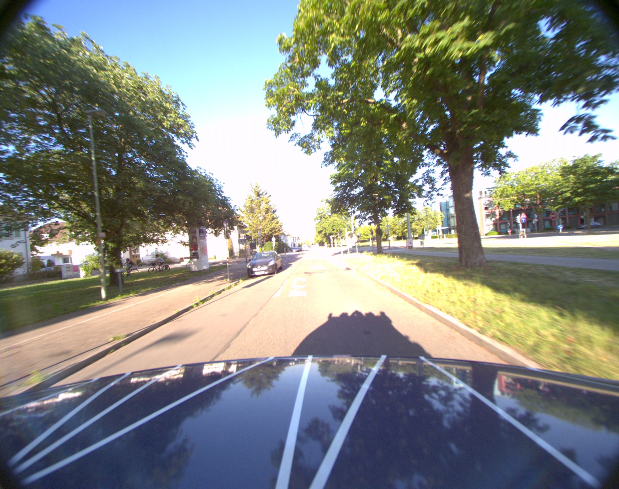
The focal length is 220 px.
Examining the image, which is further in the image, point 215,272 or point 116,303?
point 215,272

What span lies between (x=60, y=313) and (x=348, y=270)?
485 inches

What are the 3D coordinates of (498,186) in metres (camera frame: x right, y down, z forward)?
(48.47, -15.66, 55.94)

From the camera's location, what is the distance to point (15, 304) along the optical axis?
34.4ft

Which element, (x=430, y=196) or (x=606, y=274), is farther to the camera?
(x=430, y=196)

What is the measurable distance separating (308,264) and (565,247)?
1661 centimetres

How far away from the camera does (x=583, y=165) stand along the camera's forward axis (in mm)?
23785

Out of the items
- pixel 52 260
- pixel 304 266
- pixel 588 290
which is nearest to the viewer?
pixel 588 290

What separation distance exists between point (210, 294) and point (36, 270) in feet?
97.2

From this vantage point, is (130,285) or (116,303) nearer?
(116,303)

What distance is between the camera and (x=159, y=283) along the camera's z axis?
12.8 meters

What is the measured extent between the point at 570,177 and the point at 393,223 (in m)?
50.2

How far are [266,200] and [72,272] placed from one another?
3314 centimetres

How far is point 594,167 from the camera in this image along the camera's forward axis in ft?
74.7

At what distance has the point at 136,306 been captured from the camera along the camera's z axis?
7512 millimetres

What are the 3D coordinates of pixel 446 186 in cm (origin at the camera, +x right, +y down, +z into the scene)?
(691, -306, 1109)

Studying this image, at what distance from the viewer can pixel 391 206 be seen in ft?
63.7

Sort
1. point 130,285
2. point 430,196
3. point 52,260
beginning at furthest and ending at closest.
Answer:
point 52,260, point 130,285, point 430,196

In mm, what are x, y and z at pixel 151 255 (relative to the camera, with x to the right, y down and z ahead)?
(-35913, 1906, 48902)

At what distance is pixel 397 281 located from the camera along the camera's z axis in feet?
25.4

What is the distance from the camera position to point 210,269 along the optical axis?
1962 cm

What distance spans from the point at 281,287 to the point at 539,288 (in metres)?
7.84

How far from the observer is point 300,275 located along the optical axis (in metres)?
12.4
